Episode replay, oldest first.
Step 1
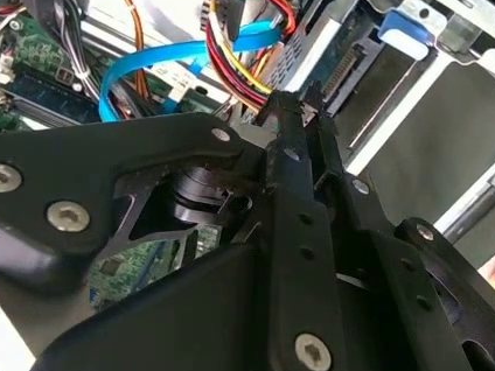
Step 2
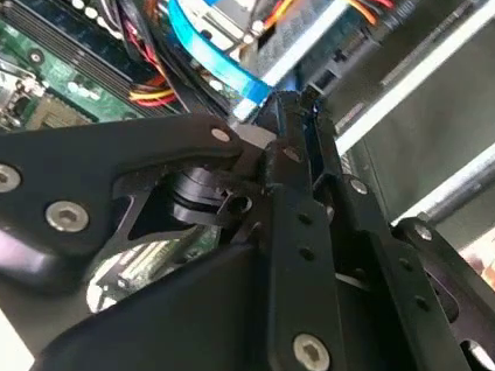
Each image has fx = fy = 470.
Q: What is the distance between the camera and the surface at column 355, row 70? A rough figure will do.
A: 170 mm.
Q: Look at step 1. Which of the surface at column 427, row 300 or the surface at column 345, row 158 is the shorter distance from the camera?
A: The surface at column 427, row 300.
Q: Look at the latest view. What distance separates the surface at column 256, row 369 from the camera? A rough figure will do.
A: 64 mm.
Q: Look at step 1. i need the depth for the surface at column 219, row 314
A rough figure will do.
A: 72 mm.
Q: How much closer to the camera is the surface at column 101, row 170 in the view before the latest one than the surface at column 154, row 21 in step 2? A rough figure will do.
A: 167 mm.
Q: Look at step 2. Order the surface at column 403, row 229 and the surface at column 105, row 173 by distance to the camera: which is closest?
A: The surface at column 105, row 173.
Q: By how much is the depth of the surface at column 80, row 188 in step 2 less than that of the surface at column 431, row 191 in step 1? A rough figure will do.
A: 159 mm.
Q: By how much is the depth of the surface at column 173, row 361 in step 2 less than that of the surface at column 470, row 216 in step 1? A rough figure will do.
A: 115 mm.
